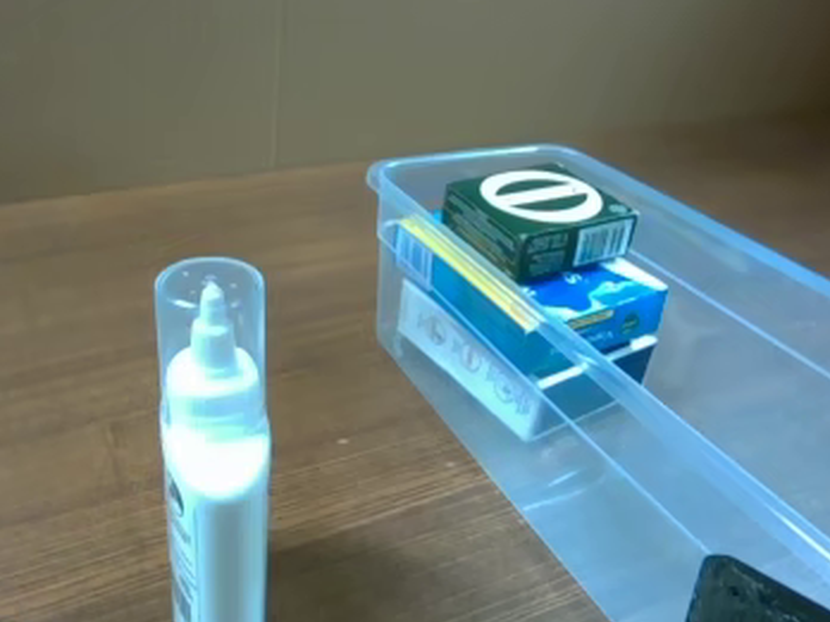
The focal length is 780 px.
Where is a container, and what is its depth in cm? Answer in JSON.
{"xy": [821, 449], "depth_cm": 33.1}
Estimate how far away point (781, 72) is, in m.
0.834
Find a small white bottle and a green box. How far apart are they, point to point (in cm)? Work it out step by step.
Small white bottle: at (211, 291), depth ≈ 20.3 cm
Green box: at (544, 225), depth ≈ 33.8 cm
Difference in the image plane ≈ 13.1 cm
Depth difference = 33.8 - 20.3 = 13.5 cm
Total distance = √(difference in the image plane² + depth difference²) = √(13.1² + 13.5²) = 18.8 cm
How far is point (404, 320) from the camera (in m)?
0.391
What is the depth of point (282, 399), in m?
0.390
